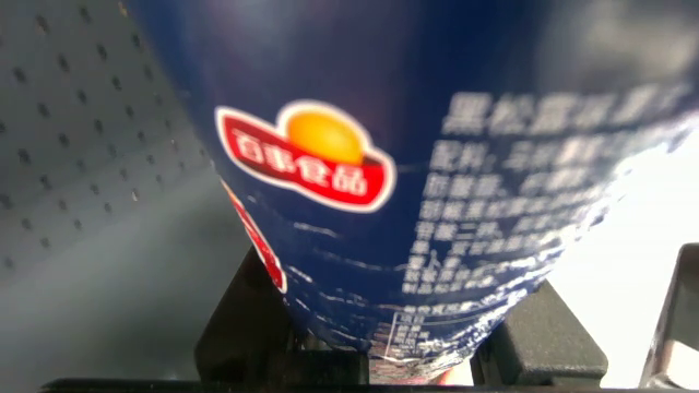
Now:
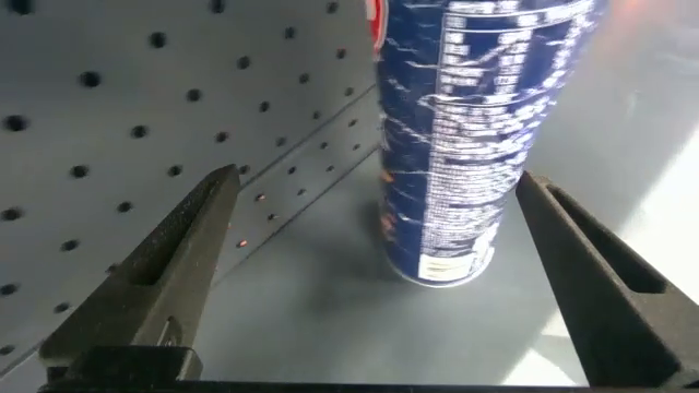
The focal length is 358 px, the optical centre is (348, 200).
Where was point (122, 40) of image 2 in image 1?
[119, 34]
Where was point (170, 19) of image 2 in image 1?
[142, 29]
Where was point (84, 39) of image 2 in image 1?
[103, 30]
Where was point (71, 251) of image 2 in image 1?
[62, 142]
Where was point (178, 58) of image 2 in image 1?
[142, 48]
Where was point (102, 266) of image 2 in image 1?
[74, 160]
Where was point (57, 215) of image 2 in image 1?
[62, 116]
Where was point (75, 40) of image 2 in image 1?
[99, 30]
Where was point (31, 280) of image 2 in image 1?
[36, 153]
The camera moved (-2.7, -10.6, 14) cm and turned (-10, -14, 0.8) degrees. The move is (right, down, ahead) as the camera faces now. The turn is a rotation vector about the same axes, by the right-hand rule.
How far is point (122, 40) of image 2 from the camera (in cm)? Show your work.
In image 1: (119, 34)
Lens distortion: small
Corrected for the turn = (119, 34) rotated by (10, 14, -0.8) degrees = (210, -20)
Disparity in x = 210 − 122 = 88 px
Pixels from centre = 210 − 348 = -138 px
Depth = (focal length × move right − pixels from centre × move ahead) / disparity = (358 × (-2.7) − (-138) × 14) / 88 = (-966.6 − (-1932)) / 88 = 965.4 / 88 = 11.0 cm
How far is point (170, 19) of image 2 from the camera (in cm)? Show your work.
In image 1: (142, 29)
Lens distortion: small
Corrected for the turn = (142, 29) rotated by (10, 14, -0.8) degrees = (229, -29)
Disparity in x = 229 − 170 = 59 px
Pixels from centre = 229 − 348 = -119 px
Depth = (focal length × move right − pixels from centre × move ahead) / disparity = (358 × (-2.7) − (-119) × 14) / 59 = (-966.6 − (-1666)) / 59 = 699.4 / 59 = 11.9 cm
